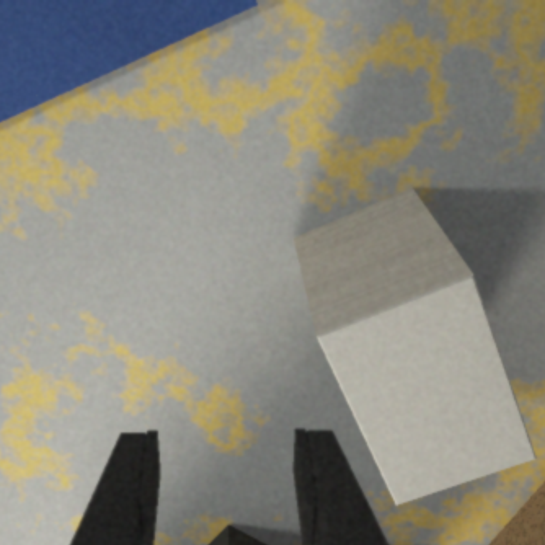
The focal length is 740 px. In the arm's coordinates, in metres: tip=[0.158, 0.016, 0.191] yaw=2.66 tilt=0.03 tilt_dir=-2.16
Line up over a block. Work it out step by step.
Block: pixel (412, 348)
Going straight down, the gripper lands at: (221, 218)
Error right in the image ≈ 0.045 m
Error up in the image ≈ -0.010 m
Image right, in the arm's axes = (cos(yaw), sin(yaw)) = (cos(2.66), sin(2.66)) = (-0.886, 0.463)
Image up, in the arm's axes = (-sin(yaw), cos(yaw)) = (-0.463, -0.886)
Move = error right · image right + error up · image up = 0.045 · (-0.886, 0.463) + (-0.010) · (-0.463, -0.886) = (-0.035, 0.030) m
Goal = tip + move = (0.158, 0.016) + (-0.035, 0.030) = (0.123, 0.046) m
Distance to move = √((-0.035)² + 0.030²) = 0.046 m
Lined up before moving (within 0.02 m)? 0.046 ≥ 0.02, so no
